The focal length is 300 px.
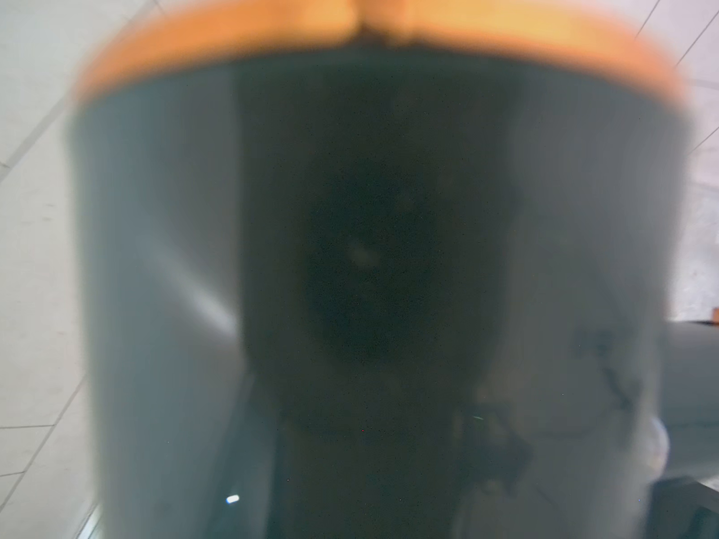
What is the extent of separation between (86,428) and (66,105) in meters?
0.257

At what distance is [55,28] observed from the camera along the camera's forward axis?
0.175 m

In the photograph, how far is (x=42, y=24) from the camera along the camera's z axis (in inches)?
6.72

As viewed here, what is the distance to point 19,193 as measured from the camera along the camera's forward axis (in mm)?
188

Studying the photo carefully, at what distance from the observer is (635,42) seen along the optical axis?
28.0 cm

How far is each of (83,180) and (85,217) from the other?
2.2 centimetres

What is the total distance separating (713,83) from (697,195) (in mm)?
94

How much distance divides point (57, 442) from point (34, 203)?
0.200 metres

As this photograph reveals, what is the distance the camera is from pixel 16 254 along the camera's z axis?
19.6 centimetres

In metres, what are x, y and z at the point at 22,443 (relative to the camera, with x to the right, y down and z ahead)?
(-0.265, 0.128, 0.239)

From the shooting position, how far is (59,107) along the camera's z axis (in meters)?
0.189

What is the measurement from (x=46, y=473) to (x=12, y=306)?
6.44 inches

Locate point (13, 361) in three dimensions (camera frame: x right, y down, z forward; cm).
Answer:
(-24.1, 6.0, 21.5)

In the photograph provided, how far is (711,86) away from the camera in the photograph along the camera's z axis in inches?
10.66

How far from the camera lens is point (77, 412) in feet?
0.876

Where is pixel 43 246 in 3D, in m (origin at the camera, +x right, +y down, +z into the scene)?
(-0.208, -0.014, 0.206)

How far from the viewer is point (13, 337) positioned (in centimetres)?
21.0

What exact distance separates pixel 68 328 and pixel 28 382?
0.043m
